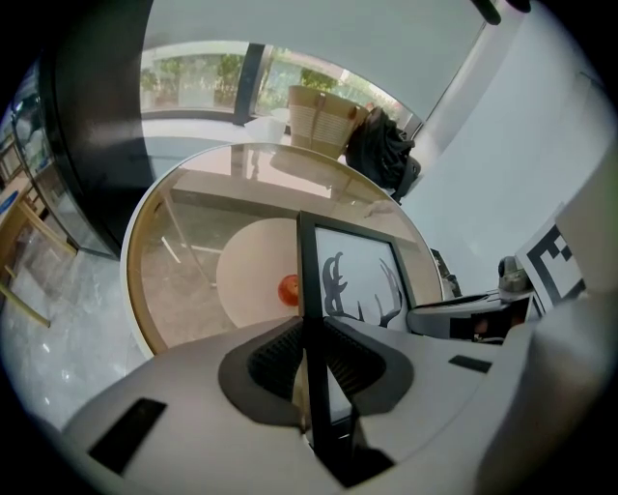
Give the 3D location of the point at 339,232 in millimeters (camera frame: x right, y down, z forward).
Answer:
(31, -15, 154)

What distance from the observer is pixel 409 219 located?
1.270ft

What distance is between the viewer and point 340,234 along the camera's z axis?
0.153m

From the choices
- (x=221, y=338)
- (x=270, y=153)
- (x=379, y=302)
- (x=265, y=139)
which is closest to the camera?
(x=221, y=338)

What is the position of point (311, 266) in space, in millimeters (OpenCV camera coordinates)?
(1, 18, 127)

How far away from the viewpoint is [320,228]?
14.7cm

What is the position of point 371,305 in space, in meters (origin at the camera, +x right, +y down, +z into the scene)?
(0.061, 0.060, 0.134)

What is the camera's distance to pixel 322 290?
4.89 inches

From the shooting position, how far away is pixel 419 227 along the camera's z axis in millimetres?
897

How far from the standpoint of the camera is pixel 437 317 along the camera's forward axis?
0.103 meters

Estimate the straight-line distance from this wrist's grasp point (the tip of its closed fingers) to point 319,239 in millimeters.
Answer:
68

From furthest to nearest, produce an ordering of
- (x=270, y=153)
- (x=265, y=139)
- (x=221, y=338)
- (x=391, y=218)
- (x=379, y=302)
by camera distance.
1. (x=265, y=139)
2. (x=391, y=218)
3. (x=270, y=153)
4. (x=379, y=302)
5. (x=221, y=338)

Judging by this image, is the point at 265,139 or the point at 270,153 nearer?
the point at 270,153

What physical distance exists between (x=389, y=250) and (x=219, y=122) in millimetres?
918

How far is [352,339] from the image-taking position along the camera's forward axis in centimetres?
7.4

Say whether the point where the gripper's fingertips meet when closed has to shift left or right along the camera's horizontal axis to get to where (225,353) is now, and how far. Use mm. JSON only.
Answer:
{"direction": "left", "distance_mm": 49}

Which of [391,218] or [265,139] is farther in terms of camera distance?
[265,139]

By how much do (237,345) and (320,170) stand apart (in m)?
0.490

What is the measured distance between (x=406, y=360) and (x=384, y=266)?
0.396 ft

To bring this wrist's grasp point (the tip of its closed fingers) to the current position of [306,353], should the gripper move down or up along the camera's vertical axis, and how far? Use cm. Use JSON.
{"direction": "down", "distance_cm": 3.1}

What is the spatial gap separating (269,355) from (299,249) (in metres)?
0.086

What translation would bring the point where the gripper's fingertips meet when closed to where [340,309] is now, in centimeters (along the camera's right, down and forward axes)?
(1.9, 0.4, 1.3)

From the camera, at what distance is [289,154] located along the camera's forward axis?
39.7 cm

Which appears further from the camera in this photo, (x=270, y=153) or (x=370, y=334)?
(x=270, y=153)

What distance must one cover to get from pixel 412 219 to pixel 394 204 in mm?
583

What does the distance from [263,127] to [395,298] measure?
67.5 centimetres

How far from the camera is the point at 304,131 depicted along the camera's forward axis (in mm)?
488
